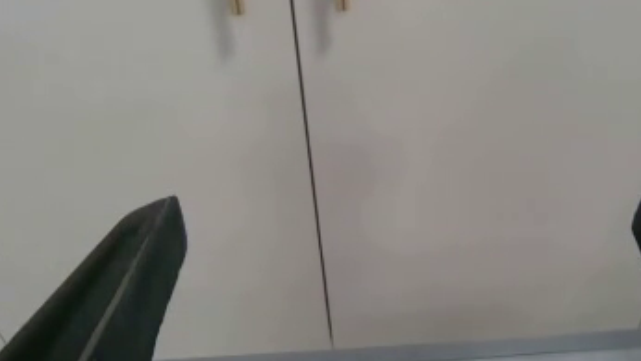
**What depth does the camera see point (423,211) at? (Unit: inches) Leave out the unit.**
24.0

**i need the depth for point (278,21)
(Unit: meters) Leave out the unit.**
0.494

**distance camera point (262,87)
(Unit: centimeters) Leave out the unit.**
52.7

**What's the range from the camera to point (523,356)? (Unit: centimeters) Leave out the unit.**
81.4

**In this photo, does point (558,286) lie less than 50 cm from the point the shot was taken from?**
No

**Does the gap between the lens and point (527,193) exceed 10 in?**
Yes

